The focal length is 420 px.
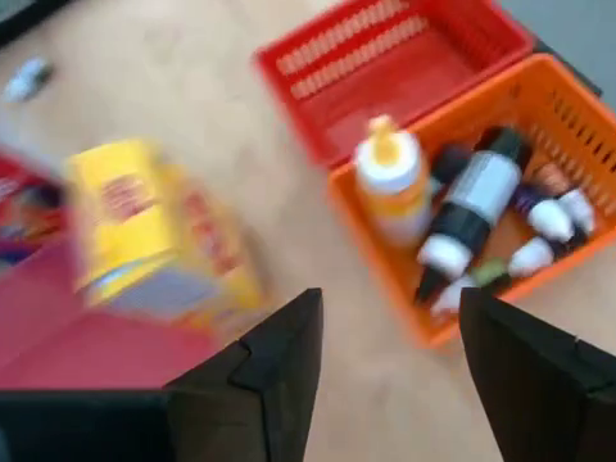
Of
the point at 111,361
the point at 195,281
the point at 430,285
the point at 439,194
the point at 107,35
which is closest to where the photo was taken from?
the point at 195,281

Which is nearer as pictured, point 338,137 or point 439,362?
point 439,362

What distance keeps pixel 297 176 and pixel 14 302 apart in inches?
8.15

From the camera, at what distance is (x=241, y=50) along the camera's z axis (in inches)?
15.09

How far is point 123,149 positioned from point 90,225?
0.129ft

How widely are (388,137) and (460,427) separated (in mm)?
165

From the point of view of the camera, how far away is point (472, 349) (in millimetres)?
93

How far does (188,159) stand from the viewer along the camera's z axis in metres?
0.355

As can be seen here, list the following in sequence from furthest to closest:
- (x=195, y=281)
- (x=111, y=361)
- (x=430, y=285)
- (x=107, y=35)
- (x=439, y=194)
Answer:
(x=107, y=35) > (x=111, y=361) > (x=439, y=194) > (x=430, y=285) > (x=195, y=281)

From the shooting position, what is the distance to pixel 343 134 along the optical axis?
31.6 cm

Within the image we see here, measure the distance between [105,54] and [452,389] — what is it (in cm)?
44.3

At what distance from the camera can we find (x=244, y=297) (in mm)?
239

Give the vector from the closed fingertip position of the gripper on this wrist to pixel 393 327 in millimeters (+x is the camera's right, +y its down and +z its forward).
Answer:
(32, 41, 147)

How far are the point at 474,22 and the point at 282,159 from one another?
16.7cm

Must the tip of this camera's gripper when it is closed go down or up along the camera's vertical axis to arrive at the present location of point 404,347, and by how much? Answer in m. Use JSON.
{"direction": "down", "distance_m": 0.052}

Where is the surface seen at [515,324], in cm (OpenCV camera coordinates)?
(4.1, 1.8, 7.8)

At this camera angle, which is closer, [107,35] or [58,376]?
[58,376]

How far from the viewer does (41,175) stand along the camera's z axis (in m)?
0.273

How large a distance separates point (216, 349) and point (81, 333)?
112 millimetres

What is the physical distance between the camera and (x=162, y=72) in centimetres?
40.3

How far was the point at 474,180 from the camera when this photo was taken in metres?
0.235

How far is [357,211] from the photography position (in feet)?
0.807

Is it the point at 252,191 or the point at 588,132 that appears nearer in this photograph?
the point at 588,132

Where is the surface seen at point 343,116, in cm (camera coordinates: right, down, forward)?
(2.8, -8.9, 32.2)

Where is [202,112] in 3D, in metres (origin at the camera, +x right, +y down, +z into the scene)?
(-0.090, -0.103, 0.369)

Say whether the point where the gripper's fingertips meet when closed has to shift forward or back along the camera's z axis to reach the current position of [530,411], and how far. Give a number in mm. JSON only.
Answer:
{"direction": "back", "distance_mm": 39}

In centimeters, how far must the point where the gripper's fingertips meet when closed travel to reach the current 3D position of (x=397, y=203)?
10.4
